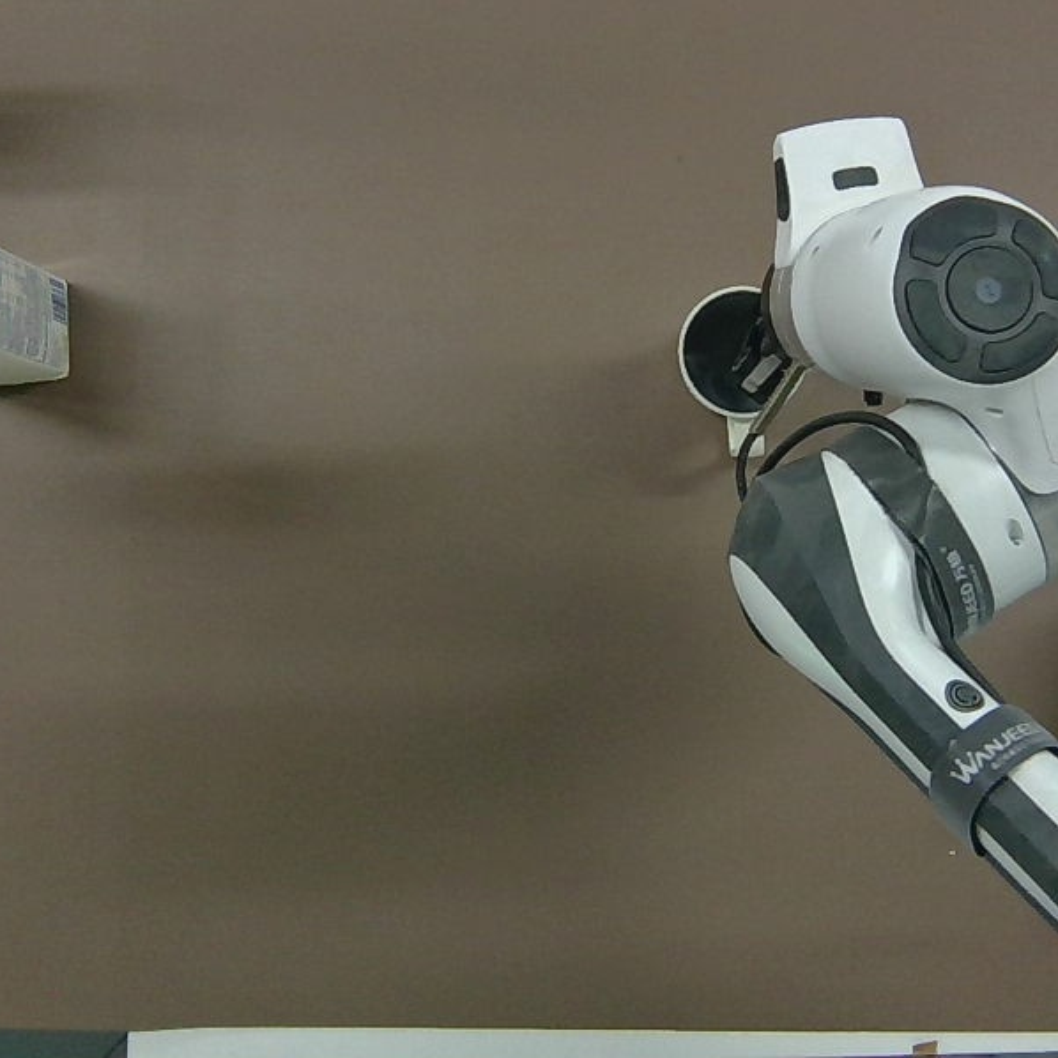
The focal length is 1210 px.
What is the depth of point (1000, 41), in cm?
88.6
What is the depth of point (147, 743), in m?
0.828
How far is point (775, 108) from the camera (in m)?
0.883
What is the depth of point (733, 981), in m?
0.814
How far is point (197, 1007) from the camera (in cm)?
81.2
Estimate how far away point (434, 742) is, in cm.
83.8
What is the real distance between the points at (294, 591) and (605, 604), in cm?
21.7
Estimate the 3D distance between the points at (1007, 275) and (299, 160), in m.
0.602
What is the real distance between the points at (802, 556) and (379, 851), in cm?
48.6
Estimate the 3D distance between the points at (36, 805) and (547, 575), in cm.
37.5
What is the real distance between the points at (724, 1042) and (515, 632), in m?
0.307
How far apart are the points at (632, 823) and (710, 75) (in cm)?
53.3
